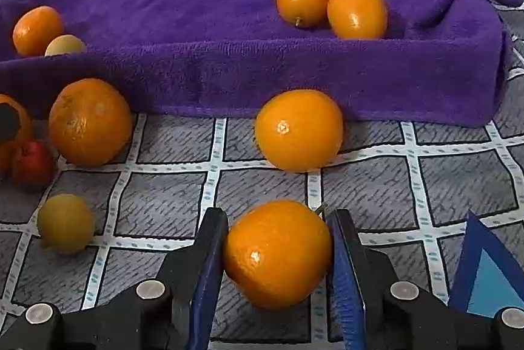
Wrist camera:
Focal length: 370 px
### Would a robot be mistaken if it reported that the orange at (299, 129) appears right of the yellow fruit at (66, 222) in the camera image?
1: yes
2: no
2

### From the camera's view, to catch the orange at (299, 129) before it topples sideways into the yellow fruit at (66, 222), put the support on its left or right side?
1: left
2: right
1

### With a gradient filter shading the lower part of the frame, which of the small red fruit at (33, 167) or the yellow fruit at (66, 222) receives heavier shading?
1: the yellow fruit
2: the small red fruit
1

### Which is safer from a crop that removes the bottom part of the photo, the small red fruit at (33, 167) or the yellow fruit at (66, 222)?
1: the yellow fruit
2: the small red fruit
2

